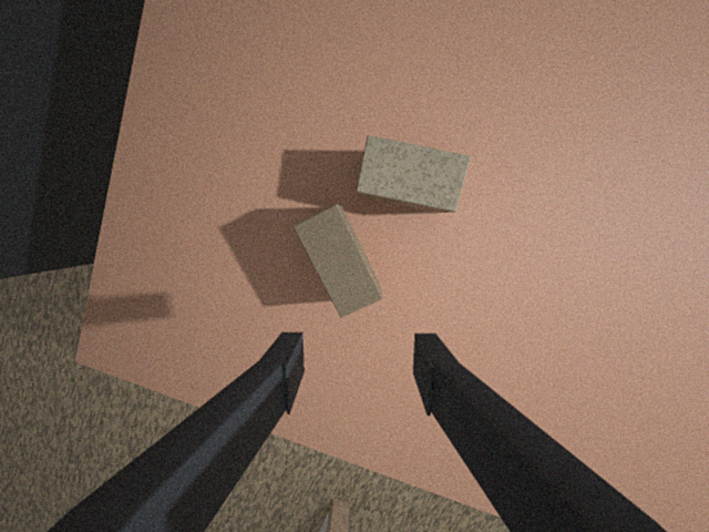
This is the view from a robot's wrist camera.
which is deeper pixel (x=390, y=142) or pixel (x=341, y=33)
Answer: pixel (x=341, y=33)
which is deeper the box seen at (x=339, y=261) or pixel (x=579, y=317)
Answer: pixel (x=579, y=317)
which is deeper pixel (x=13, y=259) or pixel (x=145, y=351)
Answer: pixel (x=13, y=259)
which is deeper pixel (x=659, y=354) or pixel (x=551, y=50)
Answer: pixel (x=659, y=354)
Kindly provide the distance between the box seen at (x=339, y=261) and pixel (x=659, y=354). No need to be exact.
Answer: approximately 14 in
